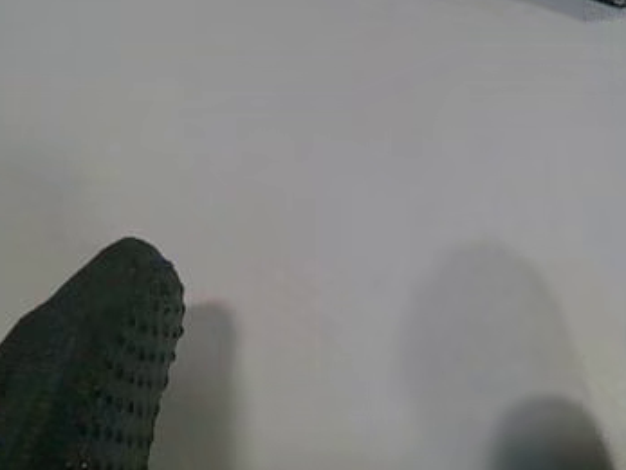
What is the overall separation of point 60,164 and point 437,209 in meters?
0.084

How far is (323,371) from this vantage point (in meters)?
0.133

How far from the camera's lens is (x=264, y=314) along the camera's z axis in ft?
0.463

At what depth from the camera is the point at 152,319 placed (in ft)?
0.289

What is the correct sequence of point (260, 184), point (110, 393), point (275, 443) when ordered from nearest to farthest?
1. point (110, 393)
2. point (275, 443)
3. point (260, 184)

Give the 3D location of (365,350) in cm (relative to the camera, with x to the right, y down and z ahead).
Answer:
(1.0, 2.1, 13.7)

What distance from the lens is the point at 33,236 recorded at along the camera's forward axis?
0.501ft

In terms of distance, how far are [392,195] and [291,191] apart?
0.023 m

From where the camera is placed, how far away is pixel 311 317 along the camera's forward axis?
0.463 feet

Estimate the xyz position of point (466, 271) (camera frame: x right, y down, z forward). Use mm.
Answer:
(31, 7, 151)

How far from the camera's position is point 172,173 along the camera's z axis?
168 millimetres

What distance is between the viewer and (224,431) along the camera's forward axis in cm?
12.4

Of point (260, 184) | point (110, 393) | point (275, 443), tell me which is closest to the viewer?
point (110, 393)

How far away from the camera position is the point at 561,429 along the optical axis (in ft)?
0.417

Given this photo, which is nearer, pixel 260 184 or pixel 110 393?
pixel 110 393

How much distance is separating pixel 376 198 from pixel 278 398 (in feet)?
0.179

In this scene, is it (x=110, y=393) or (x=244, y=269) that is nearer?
(x=110, y=393)

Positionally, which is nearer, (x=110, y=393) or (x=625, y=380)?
(x=110, y=393)

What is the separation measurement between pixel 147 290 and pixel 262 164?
8.8cm

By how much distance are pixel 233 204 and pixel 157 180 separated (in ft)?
0.060

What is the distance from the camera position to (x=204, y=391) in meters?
0.129

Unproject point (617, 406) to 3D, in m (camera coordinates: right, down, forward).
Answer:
(0.055, 0.031, 0.130)

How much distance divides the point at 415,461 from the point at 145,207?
7.7cm
